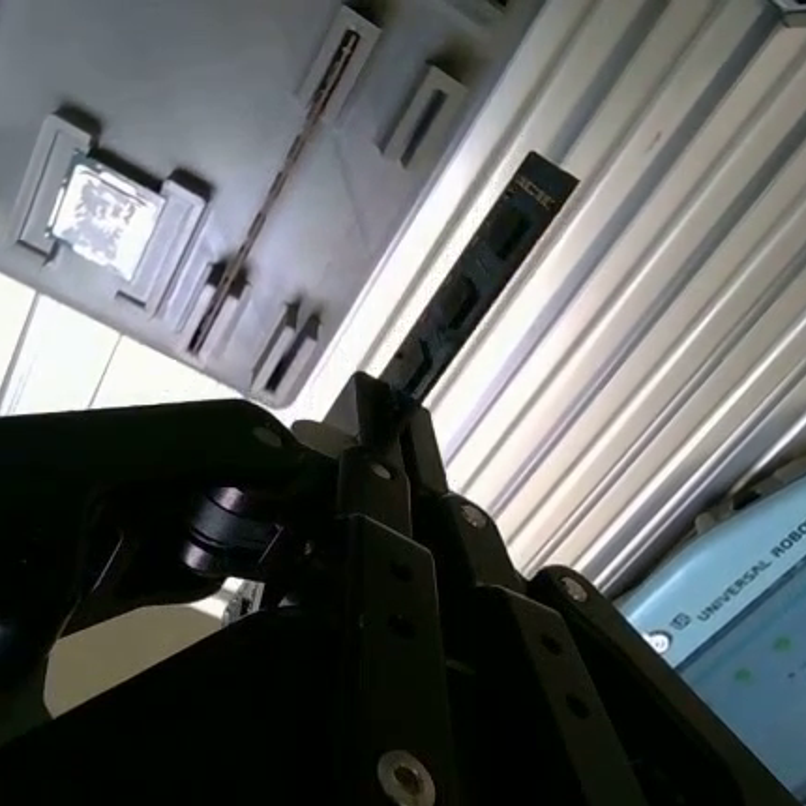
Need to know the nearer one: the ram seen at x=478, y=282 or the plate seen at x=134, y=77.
the ram
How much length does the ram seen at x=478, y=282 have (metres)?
0.051m
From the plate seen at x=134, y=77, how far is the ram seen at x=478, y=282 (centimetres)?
20.4cm
